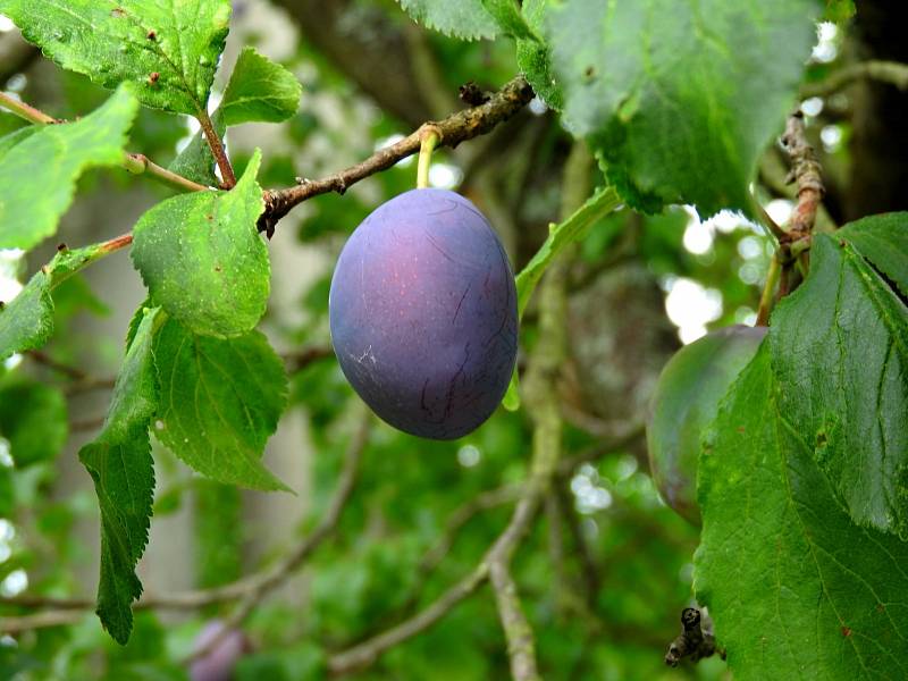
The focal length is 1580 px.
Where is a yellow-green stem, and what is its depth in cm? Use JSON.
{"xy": [768, 292], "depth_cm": 32.3}
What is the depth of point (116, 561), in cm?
27.7
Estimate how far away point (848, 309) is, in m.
0.269
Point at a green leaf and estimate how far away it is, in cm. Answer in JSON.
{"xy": [126, 480], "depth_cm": 27.4}
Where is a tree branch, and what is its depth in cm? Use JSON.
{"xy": [402, 149], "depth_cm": 27.4}
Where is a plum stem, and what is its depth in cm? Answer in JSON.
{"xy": [426, 154], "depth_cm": 27.9}
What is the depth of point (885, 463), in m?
0.256
